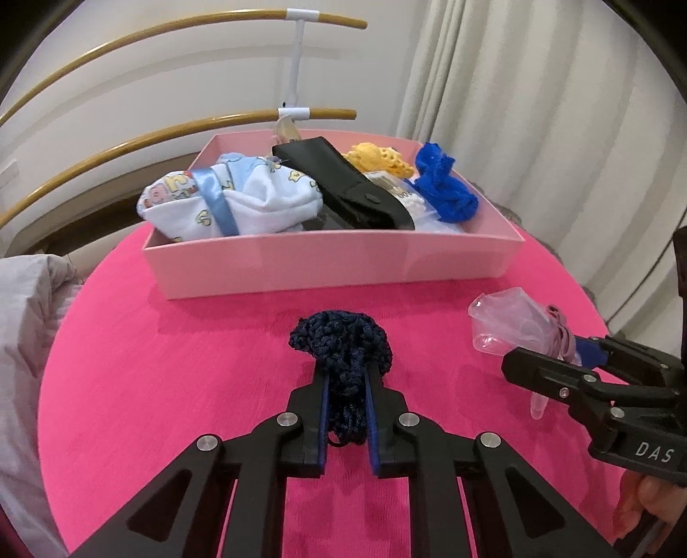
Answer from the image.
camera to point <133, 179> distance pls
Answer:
820 mm
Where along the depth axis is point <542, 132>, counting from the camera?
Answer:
655 mm
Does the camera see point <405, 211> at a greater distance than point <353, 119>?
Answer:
nope
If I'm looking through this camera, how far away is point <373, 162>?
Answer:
278 mm
